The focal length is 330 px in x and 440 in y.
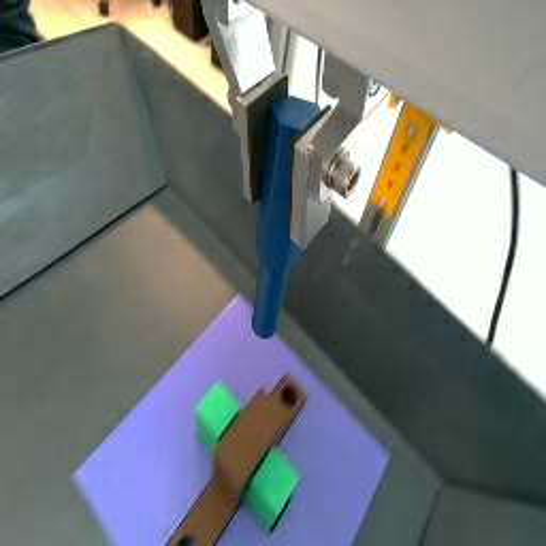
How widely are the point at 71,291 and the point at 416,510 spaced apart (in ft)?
1.633

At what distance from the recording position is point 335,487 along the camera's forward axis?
342 mm

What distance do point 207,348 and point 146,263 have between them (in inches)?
6.89

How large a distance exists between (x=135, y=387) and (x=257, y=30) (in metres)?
0.373

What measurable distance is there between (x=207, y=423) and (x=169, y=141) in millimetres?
381

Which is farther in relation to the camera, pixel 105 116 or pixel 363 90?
pixel 105 116

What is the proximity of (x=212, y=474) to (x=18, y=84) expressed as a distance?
469 millimetres

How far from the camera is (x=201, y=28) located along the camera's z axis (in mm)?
1850

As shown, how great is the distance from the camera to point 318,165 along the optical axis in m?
0.114

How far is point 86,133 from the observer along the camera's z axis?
506 millimetres

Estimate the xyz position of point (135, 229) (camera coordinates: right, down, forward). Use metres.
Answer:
(-0.210, -0.052, 0.531)

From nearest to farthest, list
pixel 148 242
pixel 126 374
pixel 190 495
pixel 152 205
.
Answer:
1. pixel 190 495
2. pixel 126 374
3. pixel 148 242
4. pixel 152 205

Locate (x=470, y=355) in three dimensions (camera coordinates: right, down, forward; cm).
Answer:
(21.8, 6.7, 35.5)

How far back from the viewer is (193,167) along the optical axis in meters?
0.535

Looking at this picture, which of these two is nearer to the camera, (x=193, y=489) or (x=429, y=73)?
(x=429, y=73)

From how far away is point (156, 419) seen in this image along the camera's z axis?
1.142 feet

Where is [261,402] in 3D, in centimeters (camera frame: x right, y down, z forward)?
(-0.5, 8.5, 29.1)

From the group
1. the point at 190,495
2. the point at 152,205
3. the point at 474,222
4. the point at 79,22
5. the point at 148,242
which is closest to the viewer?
the point at 190,495

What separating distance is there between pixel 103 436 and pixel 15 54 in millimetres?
407

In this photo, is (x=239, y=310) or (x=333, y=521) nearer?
(x=333, y=521)

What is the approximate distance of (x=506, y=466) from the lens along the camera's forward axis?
360 millimetres

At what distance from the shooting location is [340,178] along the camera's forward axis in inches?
4.48

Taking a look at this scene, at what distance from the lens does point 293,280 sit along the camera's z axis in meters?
0.475
